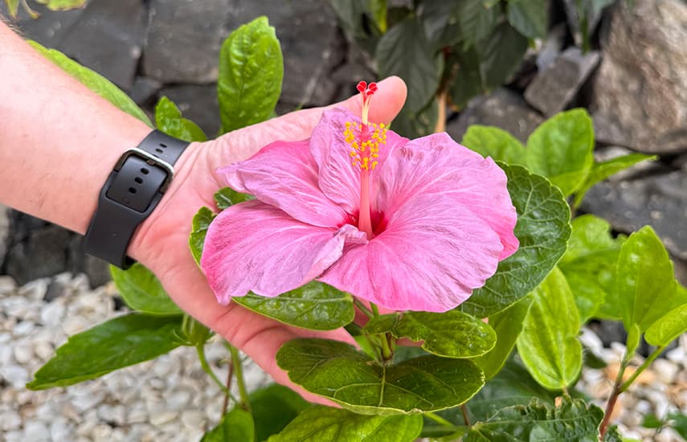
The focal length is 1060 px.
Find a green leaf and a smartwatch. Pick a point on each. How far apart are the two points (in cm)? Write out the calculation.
Green leaf: pixel (378, 379), depth ≈ 46.3 cm
Smartwatch: pixel (131, 196), depth ≈ 54.0 cm
Gap in the image plane ≈ 14.8 cm
Depth gap = 54.0 - 46.3 = 7.7 cm
Distance = sqrt(gap in the image plane^2 + depth gap^2) = sqrt(14.8^2 + 7.7^2) = 16.7 cm
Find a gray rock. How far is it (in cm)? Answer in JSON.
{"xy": [497, 115], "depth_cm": 108.3}
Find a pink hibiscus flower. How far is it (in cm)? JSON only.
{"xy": [362, 217], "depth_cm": 45.4}
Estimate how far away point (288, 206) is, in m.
0.448
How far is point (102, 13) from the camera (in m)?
1.073
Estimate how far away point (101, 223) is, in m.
0.543
